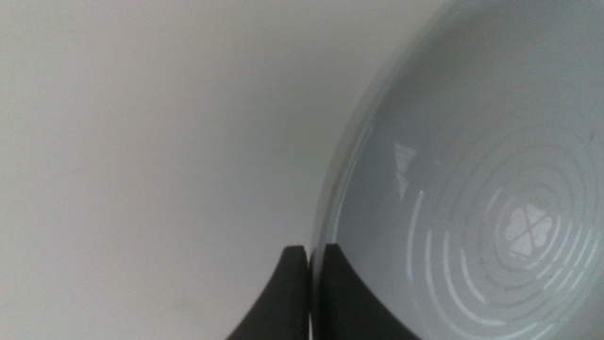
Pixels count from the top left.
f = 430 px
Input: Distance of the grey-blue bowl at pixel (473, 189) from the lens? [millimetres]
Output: approx. 152 mm
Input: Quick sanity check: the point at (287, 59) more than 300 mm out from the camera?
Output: no
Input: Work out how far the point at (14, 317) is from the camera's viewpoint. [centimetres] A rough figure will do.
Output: approx. 23 cm
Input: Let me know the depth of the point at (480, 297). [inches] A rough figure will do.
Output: approx. 6 in
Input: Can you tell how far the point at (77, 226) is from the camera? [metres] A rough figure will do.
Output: approx. 0.23 m
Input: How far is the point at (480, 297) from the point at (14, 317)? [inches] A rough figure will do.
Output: approx. 9 in
